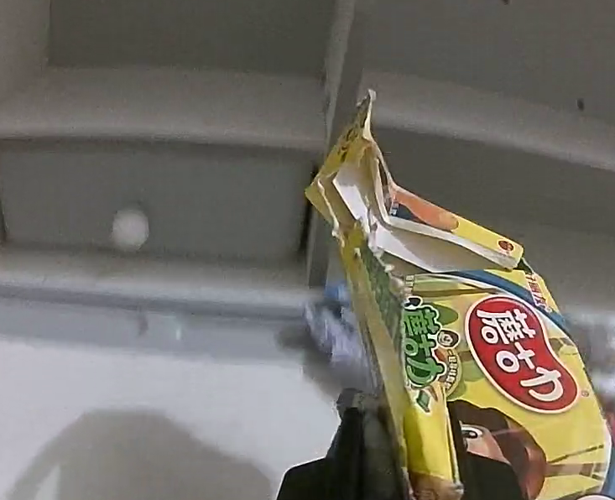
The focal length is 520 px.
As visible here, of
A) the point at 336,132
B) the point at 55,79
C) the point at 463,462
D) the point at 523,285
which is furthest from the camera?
the point at 55,79

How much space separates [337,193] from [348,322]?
0.151 m

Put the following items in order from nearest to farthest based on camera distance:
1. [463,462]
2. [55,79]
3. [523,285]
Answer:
[463,462], [523,285], [55,79]

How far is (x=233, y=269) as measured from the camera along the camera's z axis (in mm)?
356

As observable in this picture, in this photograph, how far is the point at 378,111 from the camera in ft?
0.986

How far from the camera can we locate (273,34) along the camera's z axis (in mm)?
386

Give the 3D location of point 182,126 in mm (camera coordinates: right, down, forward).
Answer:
(-77, -75, 302)

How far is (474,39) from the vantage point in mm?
387

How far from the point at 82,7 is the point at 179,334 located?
0.278 m

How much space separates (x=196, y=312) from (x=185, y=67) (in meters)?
0.204

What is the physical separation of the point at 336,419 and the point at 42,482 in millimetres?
159

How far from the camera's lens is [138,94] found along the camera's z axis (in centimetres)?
34.2

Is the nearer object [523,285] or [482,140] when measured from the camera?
[523,285]

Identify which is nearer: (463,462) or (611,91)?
(463,462)

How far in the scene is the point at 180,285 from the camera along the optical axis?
1.104ft

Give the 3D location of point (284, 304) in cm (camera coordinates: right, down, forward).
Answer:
(-1.5, 3.5, 33.3)

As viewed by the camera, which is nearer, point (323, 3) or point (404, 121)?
point (404, 121)

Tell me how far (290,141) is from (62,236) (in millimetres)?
180

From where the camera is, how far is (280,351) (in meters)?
0.303

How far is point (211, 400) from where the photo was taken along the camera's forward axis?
26.8 cm

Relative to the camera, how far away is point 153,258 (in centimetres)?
35.7

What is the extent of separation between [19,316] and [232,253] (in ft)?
0.504

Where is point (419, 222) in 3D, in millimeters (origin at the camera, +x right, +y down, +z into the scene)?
(36, -9, 166)
